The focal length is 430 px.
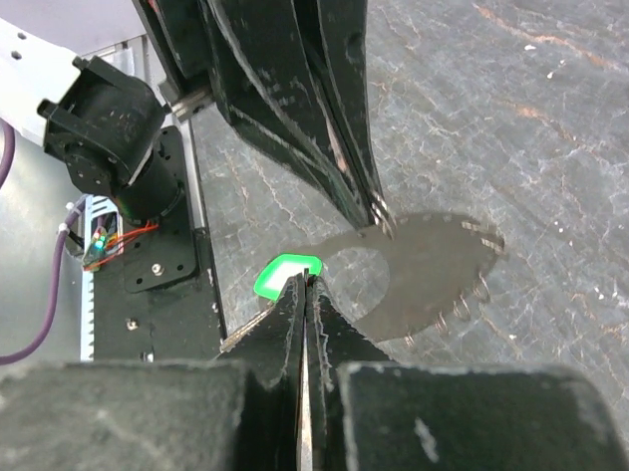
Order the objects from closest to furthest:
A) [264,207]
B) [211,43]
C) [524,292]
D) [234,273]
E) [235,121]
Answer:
[211,43] → [235,121] → [524,292] → [234,273] → [264,207]

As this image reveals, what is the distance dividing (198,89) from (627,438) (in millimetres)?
329

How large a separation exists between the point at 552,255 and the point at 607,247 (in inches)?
1.64

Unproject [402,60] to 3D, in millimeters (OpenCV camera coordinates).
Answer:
(100, -199, 490)

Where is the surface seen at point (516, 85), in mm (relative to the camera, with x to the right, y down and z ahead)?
(207, -154, 440)

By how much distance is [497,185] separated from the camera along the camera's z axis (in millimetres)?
386

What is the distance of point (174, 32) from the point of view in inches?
4.85

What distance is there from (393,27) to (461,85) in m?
0.129

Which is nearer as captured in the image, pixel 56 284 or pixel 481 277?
pixel 481 277

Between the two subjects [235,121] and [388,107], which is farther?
[388,107]

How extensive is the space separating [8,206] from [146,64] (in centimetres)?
25.0

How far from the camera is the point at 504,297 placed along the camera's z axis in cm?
33.5

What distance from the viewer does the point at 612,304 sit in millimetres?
318

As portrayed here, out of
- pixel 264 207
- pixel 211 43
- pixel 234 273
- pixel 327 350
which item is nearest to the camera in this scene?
pixel 327 350

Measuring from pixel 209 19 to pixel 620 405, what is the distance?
0.334 m

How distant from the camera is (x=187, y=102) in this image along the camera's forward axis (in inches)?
7.02

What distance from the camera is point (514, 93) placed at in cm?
43.6

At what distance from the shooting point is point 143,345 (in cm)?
36.4

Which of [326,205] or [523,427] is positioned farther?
[326,205]

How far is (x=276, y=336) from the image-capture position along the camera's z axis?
0.091 m

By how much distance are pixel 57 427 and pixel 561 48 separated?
0.552m

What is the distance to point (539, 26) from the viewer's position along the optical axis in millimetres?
478

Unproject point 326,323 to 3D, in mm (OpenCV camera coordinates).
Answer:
(3, 20, 99)
